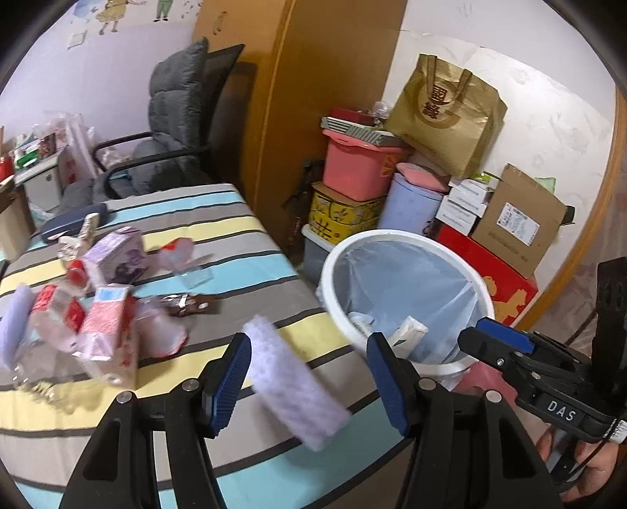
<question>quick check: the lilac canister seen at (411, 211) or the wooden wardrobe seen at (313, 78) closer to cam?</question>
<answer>wooden wardrobe</answer>
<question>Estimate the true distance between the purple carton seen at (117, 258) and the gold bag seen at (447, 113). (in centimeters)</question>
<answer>73.3</answer>
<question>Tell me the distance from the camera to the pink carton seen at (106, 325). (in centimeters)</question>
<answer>12.1</answer>
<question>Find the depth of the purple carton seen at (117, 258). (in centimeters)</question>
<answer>18.4</answer>
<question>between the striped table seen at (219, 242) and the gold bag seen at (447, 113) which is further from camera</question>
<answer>gold bag</answer>
